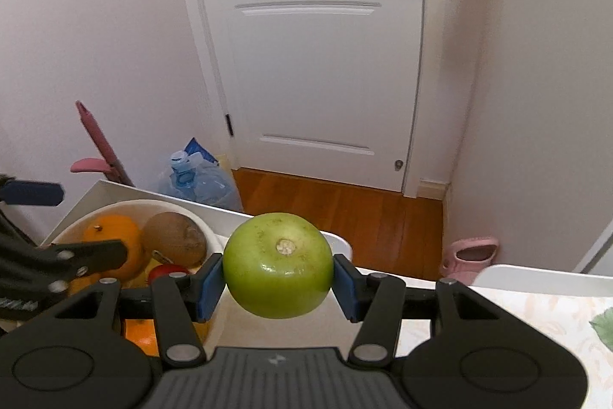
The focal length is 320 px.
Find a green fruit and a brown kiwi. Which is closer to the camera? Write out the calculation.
Green fruit: pixel (277, 258), depth ≈ 11.6 cm
Brown kiwi: pixel (175, 227), depth ≈ 23.6 cm
Depths: 11.6 < 23.6
Closer to the camera: green fruit
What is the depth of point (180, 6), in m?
0.98
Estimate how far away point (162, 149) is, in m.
1.08
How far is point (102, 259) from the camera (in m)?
0.14
